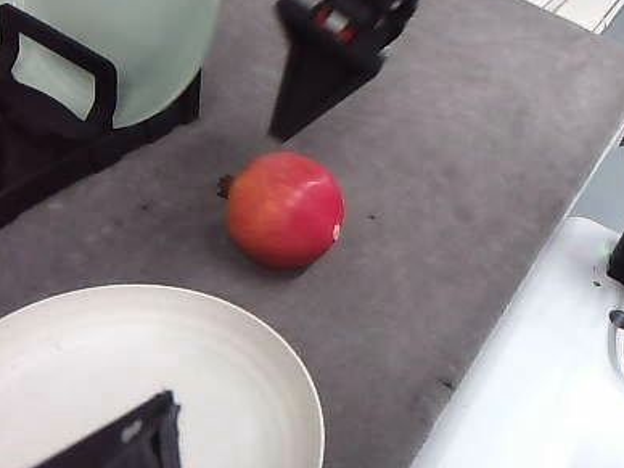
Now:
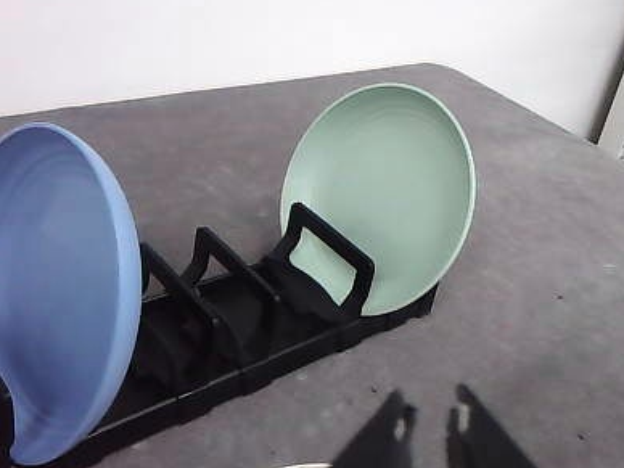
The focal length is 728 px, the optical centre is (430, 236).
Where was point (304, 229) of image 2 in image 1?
[22, 36]
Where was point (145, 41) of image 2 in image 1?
out of view
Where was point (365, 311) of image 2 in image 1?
[117, 122]
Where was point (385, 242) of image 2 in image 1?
[125, 42]
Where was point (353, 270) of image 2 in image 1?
[91, 78]
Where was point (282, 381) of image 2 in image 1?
[31, 213]
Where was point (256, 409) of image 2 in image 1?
[5, 247]
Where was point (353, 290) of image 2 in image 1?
[96, 100]
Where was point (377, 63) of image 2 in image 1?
out of view
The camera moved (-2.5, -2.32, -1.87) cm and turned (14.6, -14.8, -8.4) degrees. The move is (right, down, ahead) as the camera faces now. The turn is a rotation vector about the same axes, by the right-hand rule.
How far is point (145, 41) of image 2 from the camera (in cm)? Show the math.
Match in image 1: out of view, so can't triangulate
Depth ≈ 87.8 cm
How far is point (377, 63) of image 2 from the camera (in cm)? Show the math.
Match in image 1: out of view, so can't triangulate
Depth ≈ 119.6 cm
